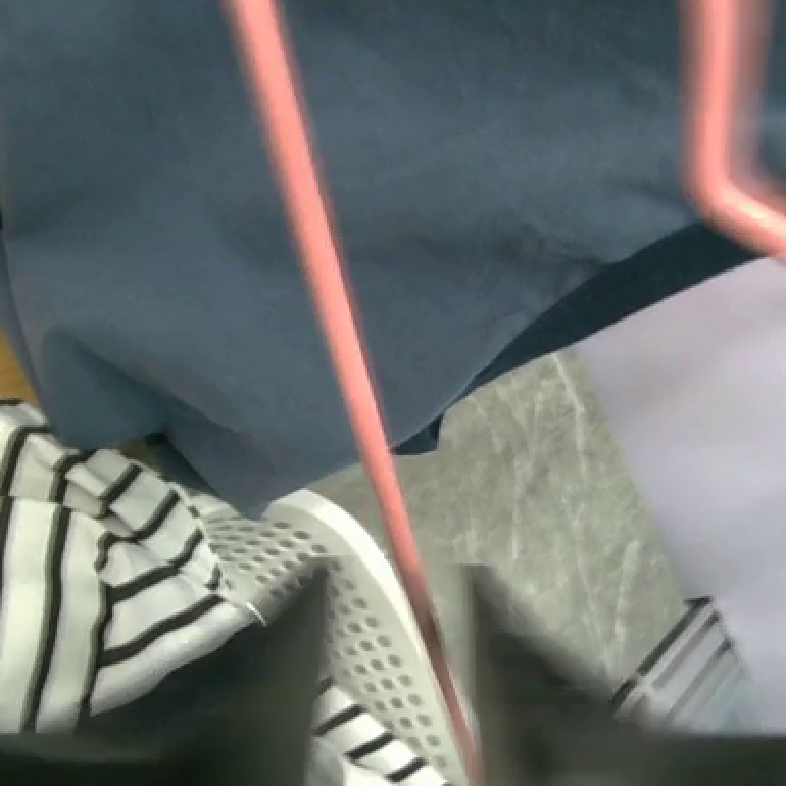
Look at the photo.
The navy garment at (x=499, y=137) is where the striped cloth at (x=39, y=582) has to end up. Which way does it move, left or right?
right

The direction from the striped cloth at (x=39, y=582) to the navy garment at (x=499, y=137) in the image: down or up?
up

